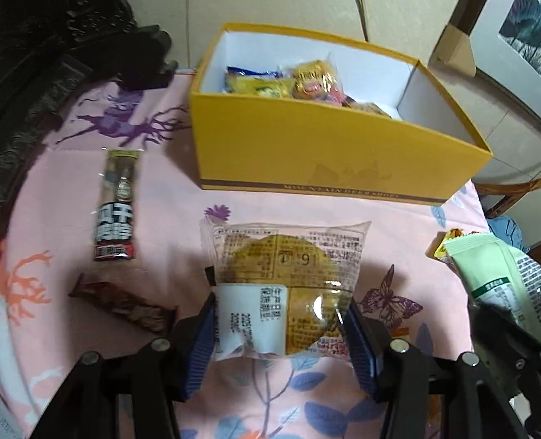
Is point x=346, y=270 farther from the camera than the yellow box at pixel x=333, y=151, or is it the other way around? The yellow box at pixel x=333, y=151.
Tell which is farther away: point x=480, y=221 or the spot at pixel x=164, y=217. Point x=480, y=221.
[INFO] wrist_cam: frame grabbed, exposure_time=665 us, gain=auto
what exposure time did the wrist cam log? The wrist cam logged an exposure time of 665 us.
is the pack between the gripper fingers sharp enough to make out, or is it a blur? It's reasonably sharp, and the label and clear wrapper are easy to make out.
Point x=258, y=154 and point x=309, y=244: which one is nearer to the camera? Point x=309, y=244.
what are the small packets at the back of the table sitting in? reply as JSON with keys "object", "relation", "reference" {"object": "small packets", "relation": "in", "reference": "open yellow box"}
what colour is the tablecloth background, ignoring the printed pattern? pale pink
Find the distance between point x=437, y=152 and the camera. 0.211m.
